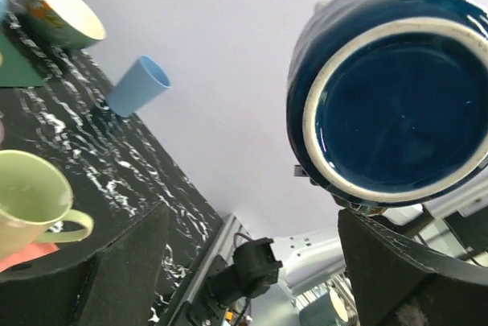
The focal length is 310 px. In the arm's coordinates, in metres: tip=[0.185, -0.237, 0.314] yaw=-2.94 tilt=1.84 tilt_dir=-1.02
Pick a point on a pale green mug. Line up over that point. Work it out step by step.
Pale green mug: pixel (36, 195)
Spot straight below the gripper: below the image
Gap right in the image ≈ -0.086 m
Gap up in the image ≈ 0.175 m
Image right, in the arm's axes = (cos(yaw), sin(yaw)) = (cos(-2.94), sin(-2.94)) = (-0.980, -0.200)
Image up, in the arm's axes = (-sin(yaw), cos(yaw)) = (0.200, -0.980)
Move = gap right * image right + gap up * image up = -0.086 * (-0.980, -0.200) + 0.175 * (0.200, -0.980) = (0.119, -0.154) m
Target = tip + move = (0.185, -0.237) + (0.119, -0.154) = (0.304, -0.391) m
Length of the move = sqrt(0.119^2 + (-0.154)^2) = 0.195 m
Lined up before moving (within 0.02 m)? 0.195 >= 0.02, so no
